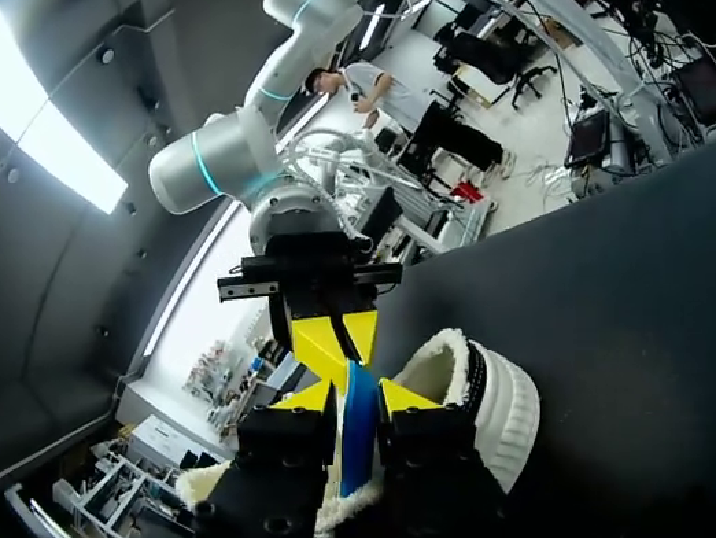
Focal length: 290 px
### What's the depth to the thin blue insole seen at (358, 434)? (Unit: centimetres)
Somewhere near 9.1 centimetres.

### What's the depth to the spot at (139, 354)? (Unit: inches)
Close to 134.4 inches.

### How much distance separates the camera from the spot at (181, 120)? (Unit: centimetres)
Close to 251.0 centimetres.

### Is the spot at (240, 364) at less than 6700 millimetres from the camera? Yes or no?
yes

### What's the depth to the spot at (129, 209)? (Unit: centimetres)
Approximately 277.9 centimetres.

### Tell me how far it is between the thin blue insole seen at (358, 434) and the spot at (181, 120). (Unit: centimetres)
Estimated: 358.1 centimetres.

